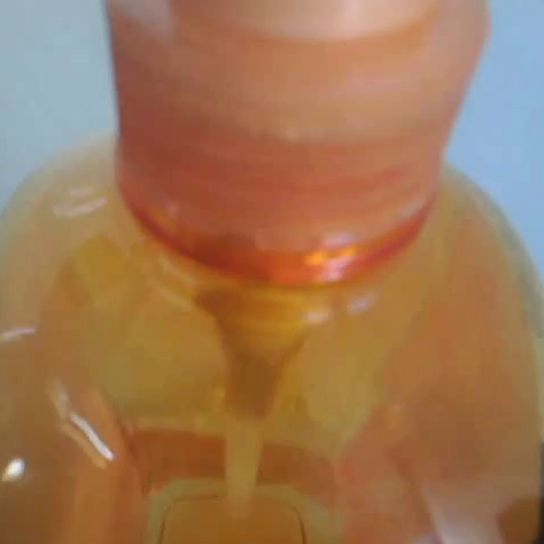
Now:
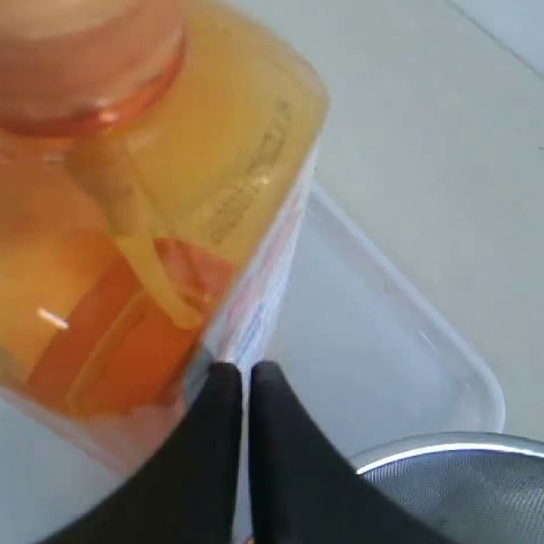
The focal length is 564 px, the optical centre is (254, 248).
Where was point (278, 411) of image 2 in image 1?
on the gripper
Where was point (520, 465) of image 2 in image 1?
out of view
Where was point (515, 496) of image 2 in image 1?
out of view
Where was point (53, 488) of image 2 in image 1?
out of view
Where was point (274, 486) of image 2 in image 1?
on the gripper
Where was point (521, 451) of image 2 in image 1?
out of view
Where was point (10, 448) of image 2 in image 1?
out of view
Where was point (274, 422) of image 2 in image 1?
on the gripper
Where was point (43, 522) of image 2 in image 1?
out of view
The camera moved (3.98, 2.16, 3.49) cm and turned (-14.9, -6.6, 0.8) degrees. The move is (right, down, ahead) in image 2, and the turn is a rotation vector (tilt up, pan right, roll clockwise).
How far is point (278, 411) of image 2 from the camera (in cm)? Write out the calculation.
In image 1: it moves with the camera, so can't triangulate
Depth ≈ 9.3 cm
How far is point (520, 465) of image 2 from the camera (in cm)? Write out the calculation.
In image 1: out of view, so can't triangulate
Depth ≈ 20.1 cm
